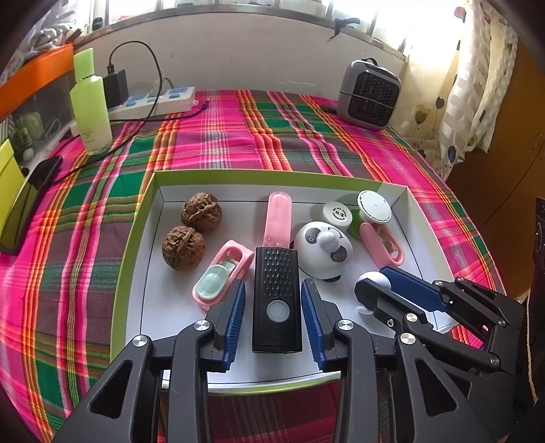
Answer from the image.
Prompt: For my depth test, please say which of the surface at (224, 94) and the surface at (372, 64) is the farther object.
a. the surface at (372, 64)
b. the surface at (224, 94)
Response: b.

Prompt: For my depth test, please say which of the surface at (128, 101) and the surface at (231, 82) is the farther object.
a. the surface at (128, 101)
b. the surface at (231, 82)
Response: b.

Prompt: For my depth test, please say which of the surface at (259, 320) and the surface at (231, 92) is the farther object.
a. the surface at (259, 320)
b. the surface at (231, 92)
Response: b.

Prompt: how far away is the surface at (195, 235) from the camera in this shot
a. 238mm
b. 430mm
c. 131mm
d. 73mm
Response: c.

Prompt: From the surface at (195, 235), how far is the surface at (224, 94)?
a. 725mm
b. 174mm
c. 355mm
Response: c.

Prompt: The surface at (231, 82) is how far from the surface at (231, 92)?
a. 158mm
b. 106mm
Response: b.

